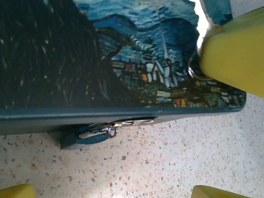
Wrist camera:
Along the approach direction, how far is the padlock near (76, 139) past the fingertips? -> 2.9 centimeters
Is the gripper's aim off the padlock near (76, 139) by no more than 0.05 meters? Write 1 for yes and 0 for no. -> 1
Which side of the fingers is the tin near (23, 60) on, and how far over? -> 2.5 centimeters to the left
